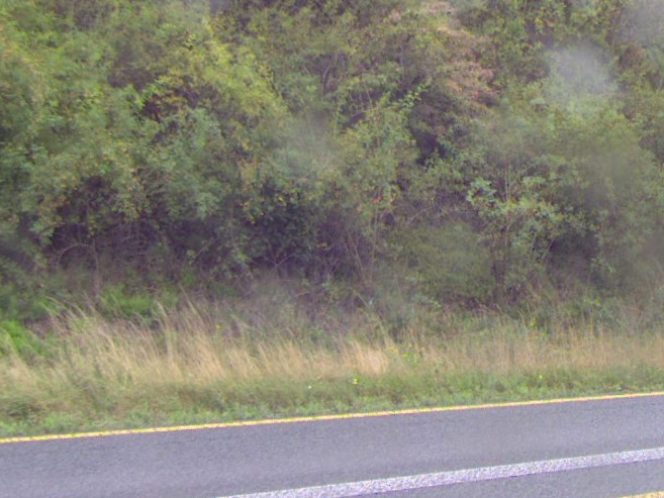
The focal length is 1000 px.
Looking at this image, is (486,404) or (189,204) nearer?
(486,404)

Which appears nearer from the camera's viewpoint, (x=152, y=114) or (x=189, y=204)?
(x=189, y=204)

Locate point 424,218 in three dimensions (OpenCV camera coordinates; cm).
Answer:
(157, -49, 1680)

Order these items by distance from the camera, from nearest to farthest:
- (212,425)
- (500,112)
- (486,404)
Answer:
(212,425) → (486,404) → (500,112)

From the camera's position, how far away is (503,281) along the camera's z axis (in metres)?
16.2

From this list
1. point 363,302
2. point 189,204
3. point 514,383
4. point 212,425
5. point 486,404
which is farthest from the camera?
point 363,302

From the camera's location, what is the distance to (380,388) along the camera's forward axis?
421 inches

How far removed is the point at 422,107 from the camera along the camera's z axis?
16806mm

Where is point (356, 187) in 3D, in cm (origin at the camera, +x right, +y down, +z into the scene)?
(33, -80, 1351)

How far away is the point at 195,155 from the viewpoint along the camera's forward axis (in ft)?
44.9

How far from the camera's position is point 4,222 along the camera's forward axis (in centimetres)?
1204

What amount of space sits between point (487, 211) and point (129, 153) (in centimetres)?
602

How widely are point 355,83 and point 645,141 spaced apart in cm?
652

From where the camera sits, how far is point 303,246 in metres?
14.5

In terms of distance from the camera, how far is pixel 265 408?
9.64 metres

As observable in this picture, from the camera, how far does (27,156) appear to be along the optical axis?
11.9 m

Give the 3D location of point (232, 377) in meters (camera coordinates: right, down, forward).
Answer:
(-1.02, 1.28, 10.28)

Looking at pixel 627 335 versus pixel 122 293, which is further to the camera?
pixel 627 335

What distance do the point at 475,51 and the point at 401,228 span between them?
5.88 meters

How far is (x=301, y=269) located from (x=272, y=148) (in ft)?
7.06

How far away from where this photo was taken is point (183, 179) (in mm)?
12733

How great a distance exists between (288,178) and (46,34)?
4109 millimetres

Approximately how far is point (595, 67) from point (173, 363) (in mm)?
11975
